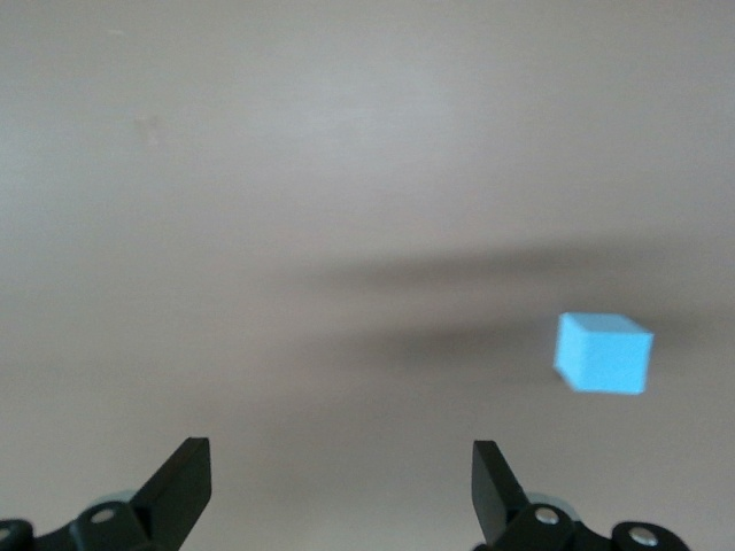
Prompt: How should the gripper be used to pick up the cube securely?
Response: The gripper should be aligned with two opposite faces of the cube and closed gently before lifting.

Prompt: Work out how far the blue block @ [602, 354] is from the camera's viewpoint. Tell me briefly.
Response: The blue block @ [602, 354] sits 15.7 inches from the camera.

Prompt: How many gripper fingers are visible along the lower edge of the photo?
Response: Two gripper fingers are visible.

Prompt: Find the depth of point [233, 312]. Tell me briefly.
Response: Point [233, 312] has a depth from the camera of 18.8 inches.

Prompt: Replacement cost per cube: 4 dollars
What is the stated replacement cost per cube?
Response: The stated replacement cost is 4 dollars per cube.

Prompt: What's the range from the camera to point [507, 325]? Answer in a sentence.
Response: As far as I can tell, point [507, 325] is 18.2 inches from the camera.

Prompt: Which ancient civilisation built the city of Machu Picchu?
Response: The Inca civilisation

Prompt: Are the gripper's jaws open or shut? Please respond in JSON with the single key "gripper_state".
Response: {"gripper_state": "open"}

